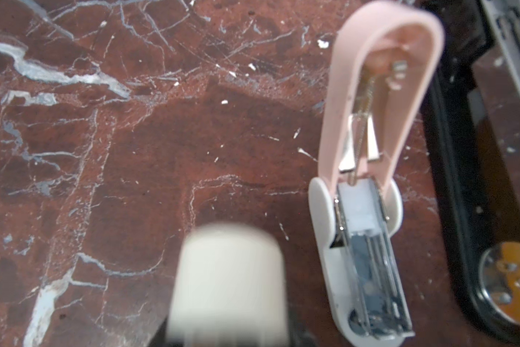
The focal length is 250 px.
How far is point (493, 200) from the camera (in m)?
0.102
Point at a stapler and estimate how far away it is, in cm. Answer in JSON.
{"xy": [388, 45], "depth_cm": 6.3}
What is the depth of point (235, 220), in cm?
12.0
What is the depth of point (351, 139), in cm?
8.7
